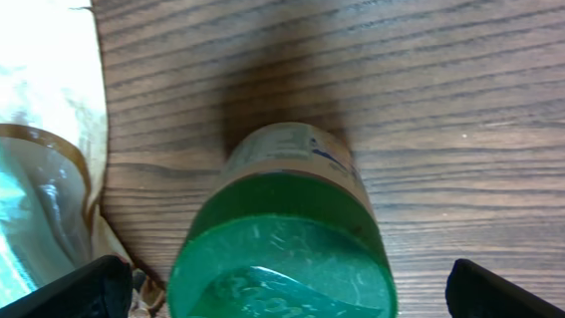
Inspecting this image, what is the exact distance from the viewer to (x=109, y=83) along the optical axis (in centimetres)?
15.5

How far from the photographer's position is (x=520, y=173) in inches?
6.25

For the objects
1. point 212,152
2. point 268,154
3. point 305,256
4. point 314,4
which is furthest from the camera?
point 212,152

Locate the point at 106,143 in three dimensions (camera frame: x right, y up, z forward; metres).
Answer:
(-0.089, 0.008, 0.163)

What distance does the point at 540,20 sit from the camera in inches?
5.23

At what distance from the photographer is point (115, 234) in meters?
0.185

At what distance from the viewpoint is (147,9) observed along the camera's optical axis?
14.2cm

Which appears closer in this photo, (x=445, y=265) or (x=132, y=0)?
(x=132, y=0)

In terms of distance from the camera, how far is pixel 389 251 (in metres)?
0.181

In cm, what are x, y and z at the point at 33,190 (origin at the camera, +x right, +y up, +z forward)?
(-10.2, -1.3, 13.2)

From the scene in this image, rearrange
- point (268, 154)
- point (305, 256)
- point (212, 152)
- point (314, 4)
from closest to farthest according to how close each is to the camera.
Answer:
point (305, 256) → point (268, 154) → point (314, 4) → point (212, 152)

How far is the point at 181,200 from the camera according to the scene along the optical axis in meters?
0.177

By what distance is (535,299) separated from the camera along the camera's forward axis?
0.069m

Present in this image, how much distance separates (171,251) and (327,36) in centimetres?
14.6

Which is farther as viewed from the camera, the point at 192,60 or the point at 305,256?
the point at 192,60

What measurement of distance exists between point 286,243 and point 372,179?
0.095 metres

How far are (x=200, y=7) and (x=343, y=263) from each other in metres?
0.120

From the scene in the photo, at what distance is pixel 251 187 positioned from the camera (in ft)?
0.304

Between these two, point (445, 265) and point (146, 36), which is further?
point (445, 265)

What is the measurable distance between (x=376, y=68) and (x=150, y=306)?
178 millimetres

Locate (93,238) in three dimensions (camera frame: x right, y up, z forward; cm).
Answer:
(-9.8, -4.1, 16.6)

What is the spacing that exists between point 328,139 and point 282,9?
5.9cm

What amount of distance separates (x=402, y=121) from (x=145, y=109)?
0.406 feet
